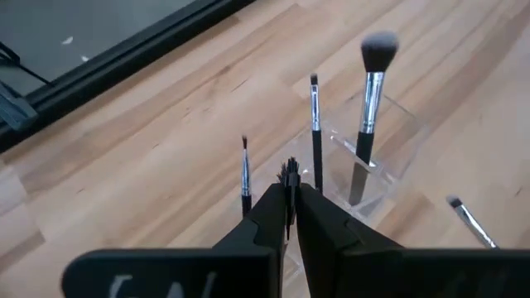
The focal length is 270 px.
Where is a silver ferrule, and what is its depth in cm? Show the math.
Pixel: (374, 77)
Endpoints: (367, 133), (376, 72)
Apparent size = sqrt((376 - 367)^2 + (133 - 72)^2) = 62 px
True size: about 4.3 cm
Depth = focal length * true size / apparent size = 270 * 4.3 / 62 = 18.7 cm
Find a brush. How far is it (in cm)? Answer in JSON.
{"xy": [457, 205], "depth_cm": 25.0}
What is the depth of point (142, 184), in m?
0.25
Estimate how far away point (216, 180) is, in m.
0.26
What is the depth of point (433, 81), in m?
0.31
